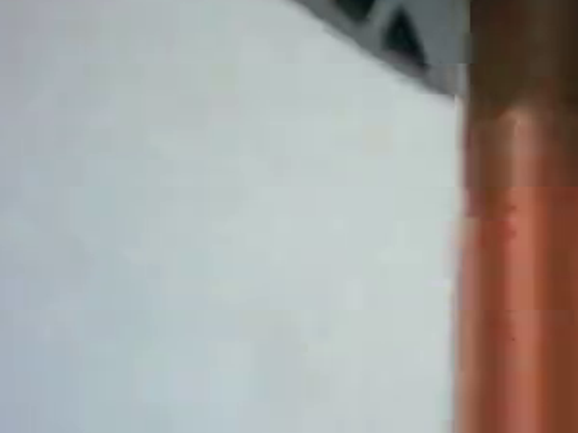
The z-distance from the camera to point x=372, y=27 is 8.7 cm.
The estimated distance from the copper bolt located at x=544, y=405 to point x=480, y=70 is 3.5 cm.
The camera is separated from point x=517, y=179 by 8.8 cm.
